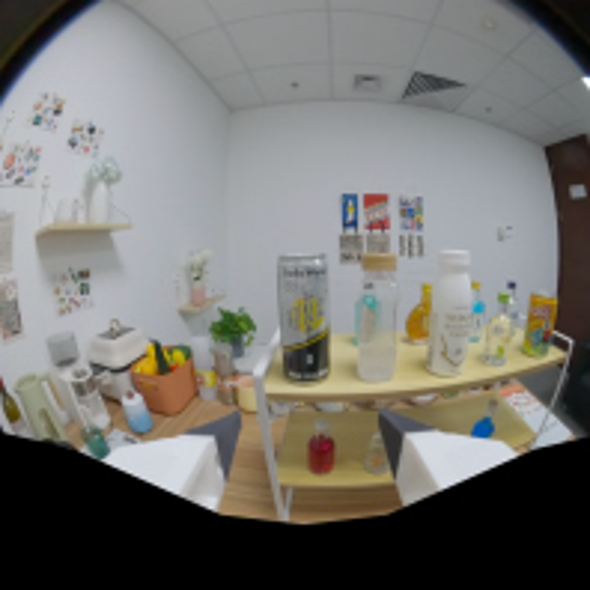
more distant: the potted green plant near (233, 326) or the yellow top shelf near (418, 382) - the potted green plant
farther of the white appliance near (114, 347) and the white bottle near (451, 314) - the white appliance
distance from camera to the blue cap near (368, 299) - 0.267m
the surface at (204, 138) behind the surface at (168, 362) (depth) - 0.851m
